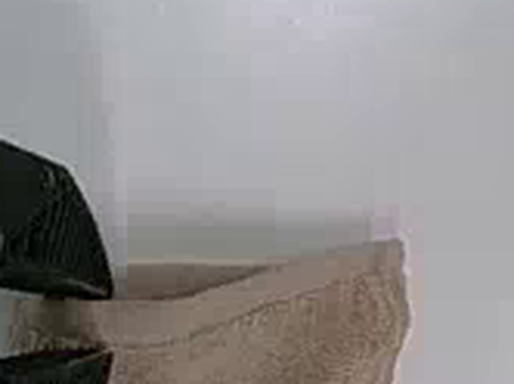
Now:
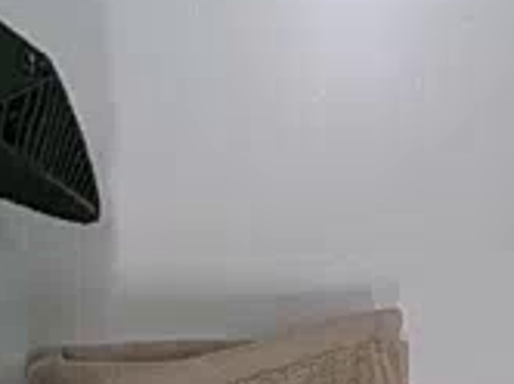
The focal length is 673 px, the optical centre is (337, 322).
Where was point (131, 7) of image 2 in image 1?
out of view
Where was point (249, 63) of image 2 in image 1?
out of view
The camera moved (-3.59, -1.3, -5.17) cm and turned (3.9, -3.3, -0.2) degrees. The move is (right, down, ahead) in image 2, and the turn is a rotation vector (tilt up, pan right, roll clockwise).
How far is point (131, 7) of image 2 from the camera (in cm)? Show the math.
Match in image 1: out of view, so can't triangulate
Depth by eye ≈ 22.7 cm
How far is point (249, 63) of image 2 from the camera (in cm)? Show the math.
Match in image 1: out of view, so can't triangulate
Depth by eye ≈ 25.5 cm
